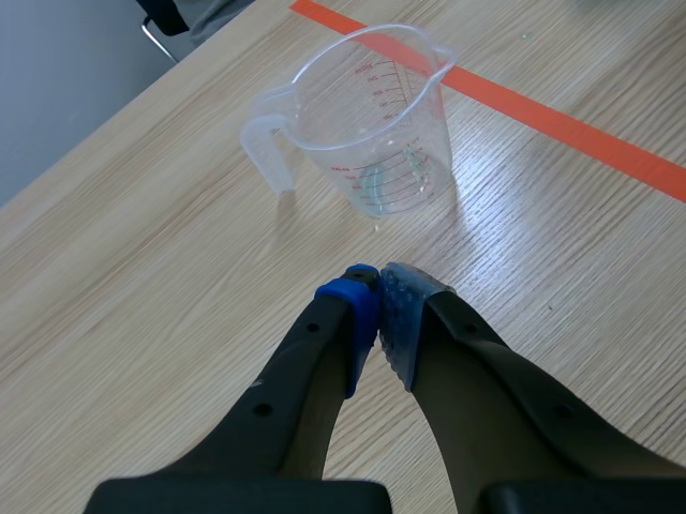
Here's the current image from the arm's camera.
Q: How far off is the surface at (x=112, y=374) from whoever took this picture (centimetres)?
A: 30.2 centimetres
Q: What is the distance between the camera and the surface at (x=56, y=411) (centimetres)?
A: 30.2 centimetres
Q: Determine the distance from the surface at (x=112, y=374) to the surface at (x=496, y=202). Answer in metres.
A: 0.291 metres
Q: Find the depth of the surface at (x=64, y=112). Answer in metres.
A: 0.726 metres
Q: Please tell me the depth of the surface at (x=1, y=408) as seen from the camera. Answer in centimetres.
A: 32.1 centimetres
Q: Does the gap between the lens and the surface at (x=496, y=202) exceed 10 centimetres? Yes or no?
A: yes
